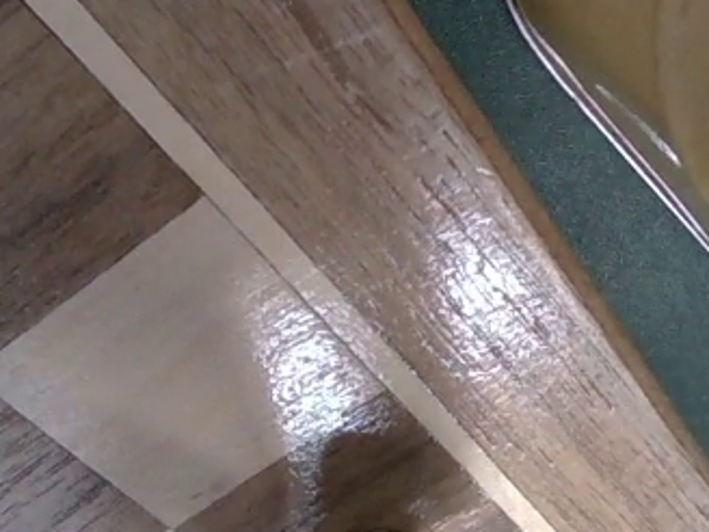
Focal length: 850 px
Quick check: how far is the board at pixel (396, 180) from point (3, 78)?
3.4 cm
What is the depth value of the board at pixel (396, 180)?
7.9 cm
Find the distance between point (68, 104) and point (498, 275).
4.3 cm
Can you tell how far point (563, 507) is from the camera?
10.3 cm
